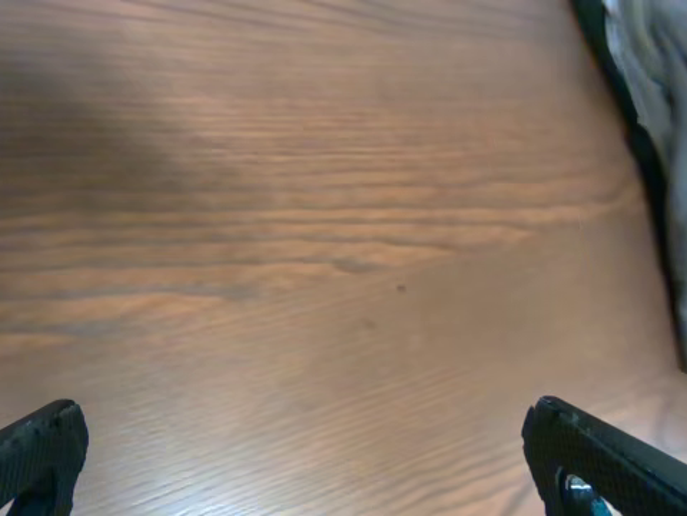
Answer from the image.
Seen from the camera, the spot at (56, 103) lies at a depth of 25.2 cm.
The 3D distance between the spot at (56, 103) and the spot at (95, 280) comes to 10.5 cm.
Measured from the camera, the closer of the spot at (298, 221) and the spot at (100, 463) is the spot at (100, 463).
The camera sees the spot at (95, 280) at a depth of 24.2 cm.
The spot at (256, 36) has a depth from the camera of 32.8 cm.
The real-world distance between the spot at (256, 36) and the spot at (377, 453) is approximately 29.7 cm.
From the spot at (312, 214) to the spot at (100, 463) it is 19.1 cm.
